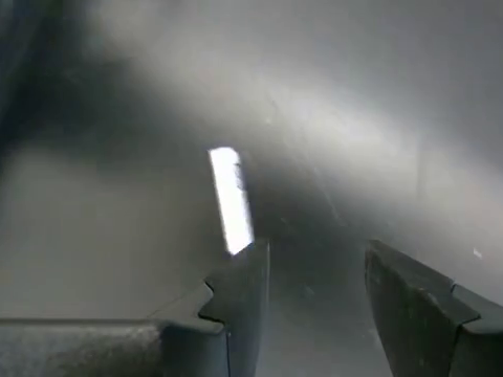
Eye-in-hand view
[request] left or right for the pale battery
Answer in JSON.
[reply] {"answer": "left"}
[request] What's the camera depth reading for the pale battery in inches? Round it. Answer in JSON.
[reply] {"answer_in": 6}
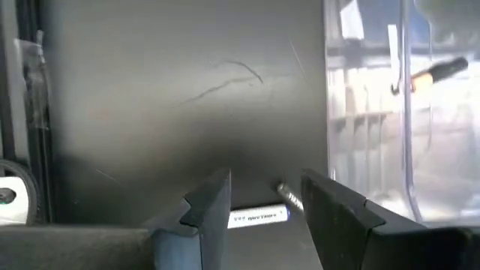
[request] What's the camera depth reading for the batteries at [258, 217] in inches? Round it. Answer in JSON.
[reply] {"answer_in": 7}
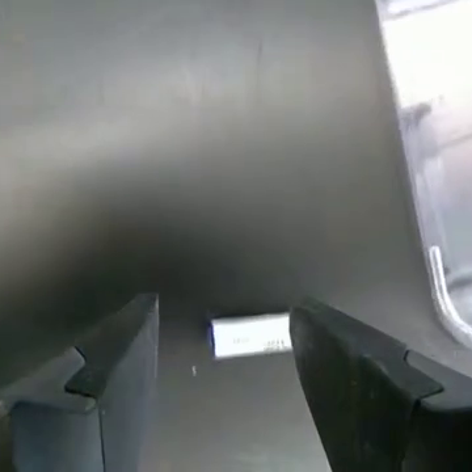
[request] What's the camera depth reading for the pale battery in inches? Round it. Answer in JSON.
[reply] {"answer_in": 6}
